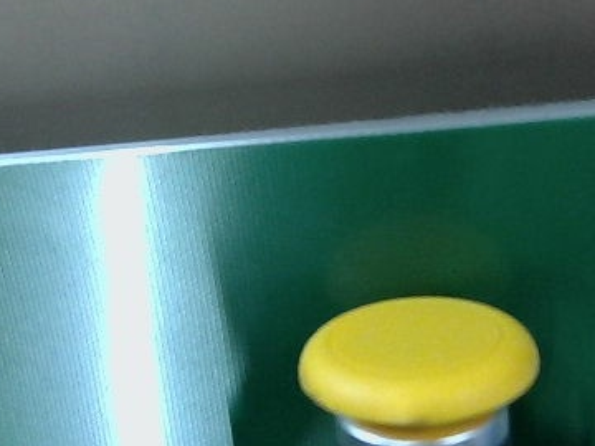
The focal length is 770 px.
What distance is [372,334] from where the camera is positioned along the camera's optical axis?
13.7 cm

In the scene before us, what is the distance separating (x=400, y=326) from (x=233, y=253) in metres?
0.04

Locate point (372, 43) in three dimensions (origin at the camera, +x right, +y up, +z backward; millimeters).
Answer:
(20, 48, -207)

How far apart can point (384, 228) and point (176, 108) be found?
0.310 feet

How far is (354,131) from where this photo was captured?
0.14 meters

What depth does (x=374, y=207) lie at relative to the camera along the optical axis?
0.14m

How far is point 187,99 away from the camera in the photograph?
21.7 cm

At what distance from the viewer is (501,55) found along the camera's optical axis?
20.2 centimetres

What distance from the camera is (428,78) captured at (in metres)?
0.21

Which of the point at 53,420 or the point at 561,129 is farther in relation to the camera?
the point at 53,420

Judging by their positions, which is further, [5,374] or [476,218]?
[5,374]

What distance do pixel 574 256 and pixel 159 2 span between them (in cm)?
13.4

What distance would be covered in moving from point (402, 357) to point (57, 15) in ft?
0.48

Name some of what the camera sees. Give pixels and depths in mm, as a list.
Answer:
- yellow button [422, 360]: 128 mm

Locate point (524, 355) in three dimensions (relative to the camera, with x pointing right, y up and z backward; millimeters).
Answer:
(39, -23, -129)

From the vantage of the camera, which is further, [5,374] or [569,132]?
[5,374]

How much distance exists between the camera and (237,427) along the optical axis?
6.21 inches

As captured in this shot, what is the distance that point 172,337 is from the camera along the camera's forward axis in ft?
0.51
